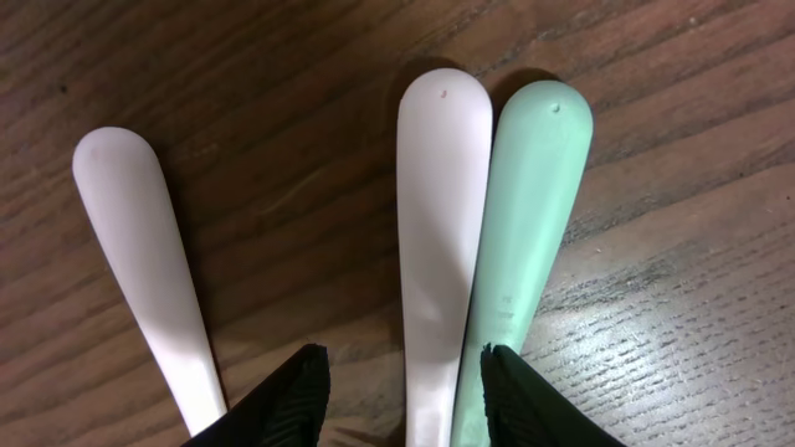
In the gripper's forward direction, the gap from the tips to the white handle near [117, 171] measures 2.4 cm.
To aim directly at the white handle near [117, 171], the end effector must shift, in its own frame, up.
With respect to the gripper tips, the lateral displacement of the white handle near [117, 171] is 7.0 cm left.
